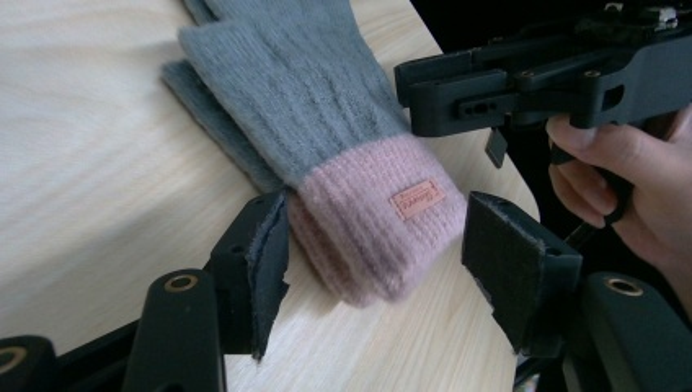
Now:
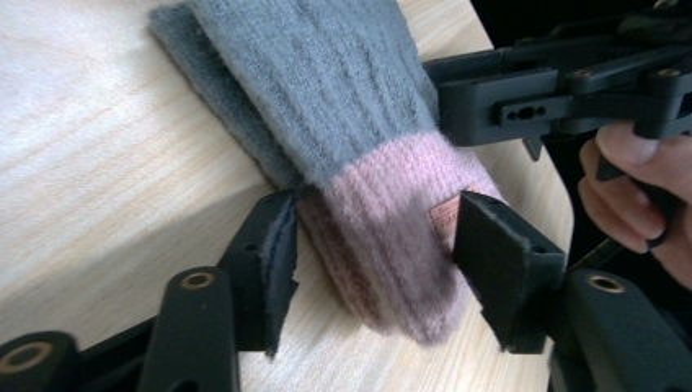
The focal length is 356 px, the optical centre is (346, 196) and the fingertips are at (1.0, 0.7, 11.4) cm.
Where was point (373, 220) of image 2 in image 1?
[337, 204]
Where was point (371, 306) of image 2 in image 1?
[346, 282]
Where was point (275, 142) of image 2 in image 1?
[259, 158]
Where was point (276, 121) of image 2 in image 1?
[259, 140]
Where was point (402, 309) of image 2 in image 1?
[366, 272]
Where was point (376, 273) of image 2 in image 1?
[344, 246]
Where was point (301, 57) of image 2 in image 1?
[275, 92]
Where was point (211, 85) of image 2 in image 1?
[210, 118]
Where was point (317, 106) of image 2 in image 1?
[289, 128]
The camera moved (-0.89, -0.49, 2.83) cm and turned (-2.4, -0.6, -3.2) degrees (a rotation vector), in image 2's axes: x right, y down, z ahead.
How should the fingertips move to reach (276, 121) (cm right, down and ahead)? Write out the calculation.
Match in image 1: (259, 140)
Lens distortion: small
Without the rotation = (259, 140) rotated by (2.4, 0.6, 3.2) degrees = (266, 120)
Parallax in x = 266 - 276 = -10 px
Pixels from centre = 266 - 346 = -80 px
Depth = (focal length * move right - pixels from centre * move ahead) / parallax = (356 * (-0.89) - (-80) * 2.83) / (-10) = (-316.84 - (-226.4)) / (-10) = -90.44 / (-10) = 9.0 cm
Right of the camera = (x - centre x) * depth / focal length = (276 - 346) * 9.0 / 356 = -1.8 cm
Down from the camera = (y - centre y) * depth / focal length = (121 - 196) * 9.0 / 356 = -1.9 cm
From the fingertips = (right, down, depth) - fingertips = (-1.8, -1.9, 9.0) - (1.0, 0.7, 11.4) = (-2.8, -2.6, -2.4) cm
If I closed now, would that point be between the fingertips? no
